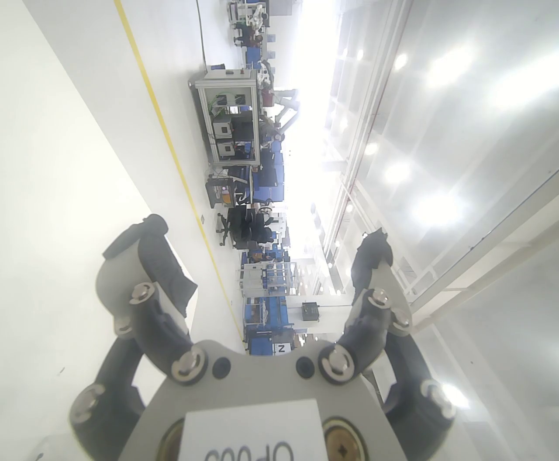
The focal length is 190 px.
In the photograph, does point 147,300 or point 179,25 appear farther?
point 179,25

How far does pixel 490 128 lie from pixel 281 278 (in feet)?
17.415

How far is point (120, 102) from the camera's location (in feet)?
4.716

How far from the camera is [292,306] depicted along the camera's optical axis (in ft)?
20.426

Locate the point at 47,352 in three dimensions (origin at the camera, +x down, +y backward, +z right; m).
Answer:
(0.188, -0.297, -0.338)

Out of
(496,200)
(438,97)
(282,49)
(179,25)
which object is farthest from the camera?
(282,49)

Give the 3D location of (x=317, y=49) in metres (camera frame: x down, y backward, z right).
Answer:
(-5.256, -5.686, 1.412)

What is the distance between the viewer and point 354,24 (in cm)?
514.2

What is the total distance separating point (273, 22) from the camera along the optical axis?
514.9cm

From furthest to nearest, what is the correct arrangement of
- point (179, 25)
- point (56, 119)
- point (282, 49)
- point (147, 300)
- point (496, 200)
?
point (282, 49)
point (496, 200)
point (179, 25)
point (56, 119)
point (147, 300)

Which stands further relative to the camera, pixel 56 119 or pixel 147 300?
pixel 56 119

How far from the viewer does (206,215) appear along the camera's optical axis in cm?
312.1

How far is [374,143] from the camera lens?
17.688 feet

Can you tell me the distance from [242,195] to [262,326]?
13.347 feet

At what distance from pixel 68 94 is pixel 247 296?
19.125ft

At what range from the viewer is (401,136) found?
175.69 inches

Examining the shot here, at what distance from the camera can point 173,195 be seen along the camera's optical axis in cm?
214.0

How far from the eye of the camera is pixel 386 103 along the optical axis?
15.670 feet

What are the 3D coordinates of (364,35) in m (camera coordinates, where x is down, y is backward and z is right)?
(-4.907, -4.925, 2.428)

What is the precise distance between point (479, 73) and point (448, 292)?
385.6 cm

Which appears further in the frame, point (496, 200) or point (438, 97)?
point (438, 97)

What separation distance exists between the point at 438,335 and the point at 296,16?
861.8cm

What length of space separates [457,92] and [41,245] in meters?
5.137
